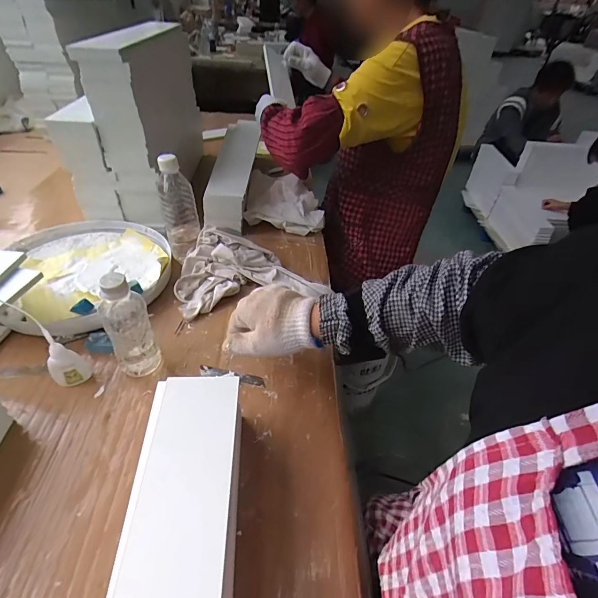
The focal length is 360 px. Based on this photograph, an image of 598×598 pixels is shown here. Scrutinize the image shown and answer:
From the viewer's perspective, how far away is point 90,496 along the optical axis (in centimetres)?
40.5

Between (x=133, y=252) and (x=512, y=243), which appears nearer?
(x=133, y=252)

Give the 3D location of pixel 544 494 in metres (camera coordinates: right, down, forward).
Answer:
(0.109, 0.087, 0.158)

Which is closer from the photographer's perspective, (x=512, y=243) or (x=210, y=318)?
(x=210, y=318)

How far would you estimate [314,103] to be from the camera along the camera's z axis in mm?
701

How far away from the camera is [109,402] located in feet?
1.605

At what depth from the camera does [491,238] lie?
257.2 centimetres

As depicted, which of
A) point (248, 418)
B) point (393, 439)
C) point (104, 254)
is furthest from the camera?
point (393, 439)

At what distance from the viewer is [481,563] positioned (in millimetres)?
176

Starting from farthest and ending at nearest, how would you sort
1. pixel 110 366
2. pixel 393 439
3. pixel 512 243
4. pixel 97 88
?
1. pixel 512 243
2. pixel 393 439
3. pixel 97 88
4. pixel 110 366

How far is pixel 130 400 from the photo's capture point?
0.494m

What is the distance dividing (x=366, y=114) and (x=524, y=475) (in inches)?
27.88

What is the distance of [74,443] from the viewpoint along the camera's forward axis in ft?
1.464

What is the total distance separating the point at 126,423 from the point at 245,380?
0.538 feet

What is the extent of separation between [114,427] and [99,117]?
21.15 inches

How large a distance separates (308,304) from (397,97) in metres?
0.510

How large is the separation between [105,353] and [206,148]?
0.987 metres

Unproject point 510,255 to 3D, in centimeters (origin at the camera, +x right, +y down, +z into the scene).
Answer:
(19.4, -3.9, 32.8)

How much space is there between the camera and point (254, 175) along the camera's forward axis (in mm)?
1056

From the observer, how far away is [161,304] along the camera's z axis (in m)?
0.634

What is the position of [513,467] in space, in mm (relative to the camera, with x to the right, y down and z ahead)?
(110, 87, 183)

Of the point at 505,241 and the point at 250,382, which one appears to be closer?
the point at 250,382

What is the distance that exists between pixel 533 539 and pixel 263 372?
41.5 centimetres
